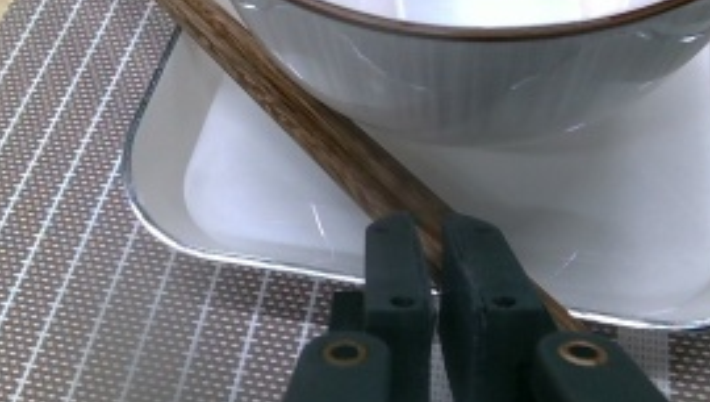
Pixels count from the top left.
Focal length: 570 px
| the plate at (219, 174) camera range | 153 mm |
| measured depth of the bowl at (453, 56) | 85 mm |
| the spot at (224, 109) vs the spot at (516, 282) depth delta | 84 mm |
